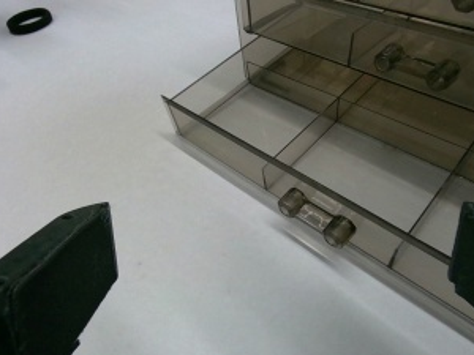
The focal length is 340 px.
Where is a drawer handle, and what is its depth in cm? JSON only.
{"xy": [335, 226], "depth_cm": 14.3}
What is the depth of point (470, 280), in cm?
7.9
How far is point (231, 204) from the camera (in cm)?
18.0
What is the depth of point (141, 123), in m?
0.232
